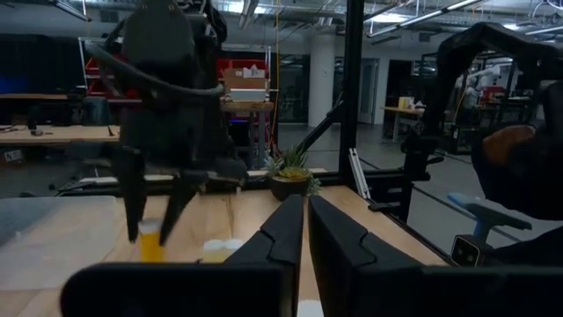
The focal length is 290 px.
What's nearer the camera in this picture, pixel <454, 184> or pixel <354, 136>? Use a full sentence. Out of pixel <454, 184> and pixel <354, 136>, closest to the camera is pixel <354, 136>.
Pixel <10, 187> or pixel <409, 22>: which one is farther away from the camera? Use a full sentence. Looking at pixel <10, 187> and pixel <409, 22>, the one further back is pixel <409, 22>.
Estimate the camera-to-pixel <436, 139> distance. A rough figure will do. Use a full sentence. Along the camera's viewing axis, pixel <436, 139> is 84 cm out.
